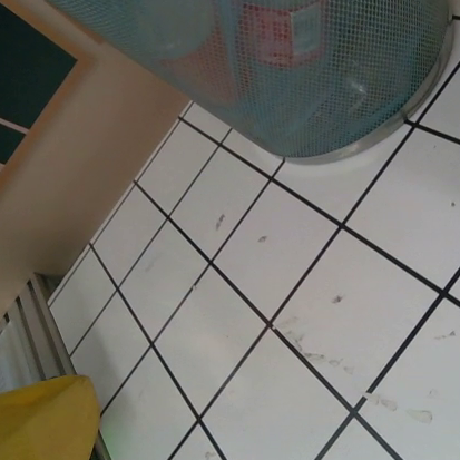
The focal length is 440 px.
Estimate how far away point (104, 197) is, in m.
0.635
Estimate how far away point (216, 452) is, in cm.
34.5
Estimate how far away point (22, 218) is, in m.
0.584
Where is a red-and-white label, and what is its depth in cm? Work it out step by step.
Position in the image: (284, 39)
Opposite edges: (245, 37), (322, 32)
Span in the image = √((322 − 245)² + (37 − 32)²) = 77 px
Physical span ≈ 4.8 cm
Depth = focal length × physical span / span in the image = 440 × 4.8 / 77 = 27.4 cm
